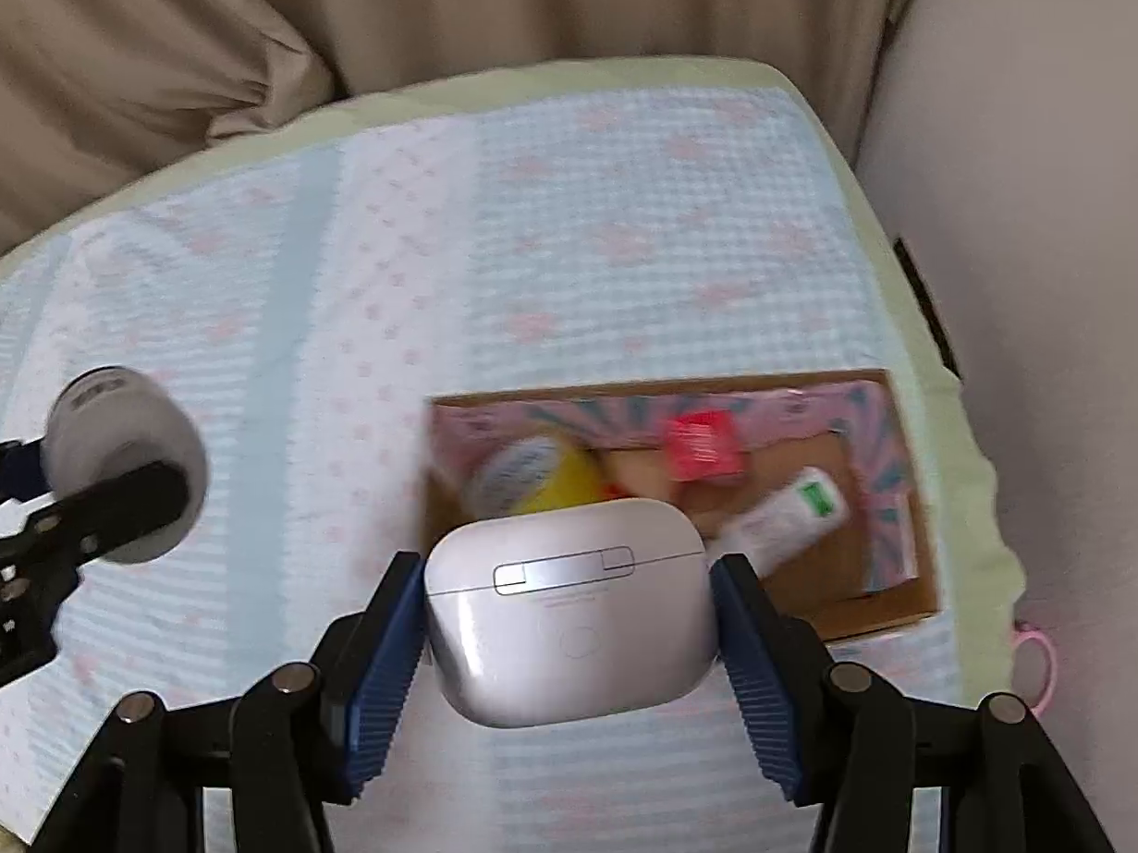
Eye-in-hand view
Which edge of the photo, right or left, is the white bottle @ x=787, y=517 nearer to?
Answer: right
In the camera's view, should the gripper head left or right to get from the yellow tape roll @ x=539, y=480 to the white bottle @ x=787, y=517?
Answer: right
Turned upside down by a half turn, would the image show the open cardboard box @ x=902, y=530 in its left half?
Answer: yes
